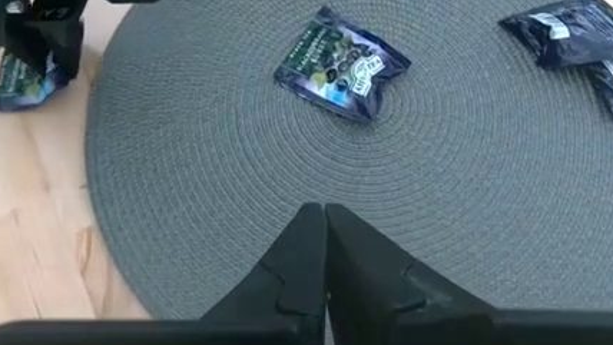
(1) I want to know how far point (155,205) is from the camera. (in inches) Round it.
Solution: About 11 in from the camera.
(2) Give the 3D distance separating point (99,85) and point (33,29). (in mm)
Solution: ~54 mm
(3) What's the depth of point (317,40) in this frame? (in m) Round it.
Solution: I'd say 0.32 m.
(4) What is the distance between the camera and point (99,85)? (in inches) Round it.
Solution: I'd estimate 12 in.
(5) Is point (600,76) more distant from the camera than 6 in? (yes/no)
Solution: Yes.
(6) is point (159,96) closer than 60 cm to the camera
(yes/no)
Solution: Yes.
